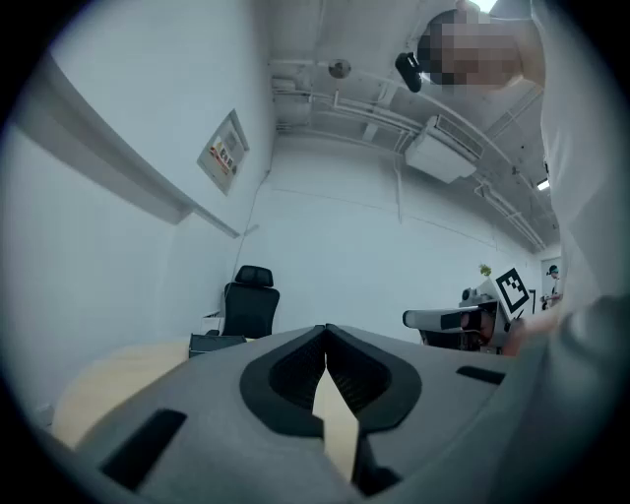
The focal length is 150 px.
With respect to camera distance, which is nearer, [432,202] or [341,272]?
[341,272]

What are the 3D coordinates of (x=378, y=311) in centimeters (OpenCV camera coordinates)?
(64.2, 65.2, 151.1)

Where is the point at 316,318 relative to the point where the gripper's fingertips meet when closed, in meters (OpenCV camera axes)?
(-0.042, 0.622, 1.332)

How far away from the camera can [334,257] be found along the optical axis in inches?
62.31

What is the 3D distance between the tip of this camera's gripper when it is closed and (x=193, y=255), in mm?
1177

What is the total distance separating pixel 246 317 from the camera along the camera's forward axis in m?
1.23

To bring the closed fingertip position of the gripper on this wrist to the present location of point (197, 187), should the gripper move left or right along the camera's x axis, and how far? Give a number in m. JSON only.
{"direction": "left", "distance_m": 0.753}

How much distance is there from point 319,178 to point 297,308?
154.8 centimetres

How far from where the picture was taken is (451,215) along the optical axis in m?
1.88

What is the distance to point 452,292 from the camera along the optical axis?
64.77 inches

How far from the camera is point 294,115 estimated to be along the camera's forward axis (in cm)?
154.0

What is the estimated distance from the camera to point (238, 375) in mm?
47

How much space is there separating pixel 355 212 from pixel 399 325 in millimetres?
1424

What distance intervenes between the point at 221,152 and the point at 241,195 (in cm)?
45.5

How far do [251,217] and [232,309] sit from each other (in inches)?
39.09

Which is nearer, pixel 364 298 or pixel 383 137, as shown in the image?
pixel 364 298

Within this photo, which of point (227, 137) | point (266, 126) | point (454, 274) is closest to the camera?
point (227, 137)

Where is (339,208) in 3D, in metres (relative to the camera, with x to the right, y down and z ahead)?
(0.227, -0.520, 1.709)

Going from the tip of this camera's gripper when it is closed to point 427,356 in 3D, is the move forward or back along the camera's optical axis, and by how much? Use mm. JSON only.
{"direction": "back", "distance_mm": 57}

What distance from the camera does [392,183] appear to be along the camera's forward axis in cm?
187.7

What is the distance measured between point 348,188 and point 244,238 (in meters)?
1.38

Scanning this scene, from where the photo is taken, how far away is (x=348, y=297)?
1514 mm

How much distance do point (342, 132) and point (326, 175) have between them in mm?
856

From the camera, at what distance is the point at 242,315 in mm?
1216

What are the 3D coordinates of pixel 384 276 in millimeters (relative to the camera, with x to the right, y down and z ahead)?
(728, 271, 1598)

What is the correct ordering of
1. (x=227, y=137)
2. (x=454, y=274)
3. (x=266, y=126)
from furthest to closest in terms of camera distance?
(x=454, y=274), (x=266, y=126), (x=227, y=137)

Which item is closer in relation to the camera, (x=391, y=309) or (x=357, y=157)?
(x=391, y=309)
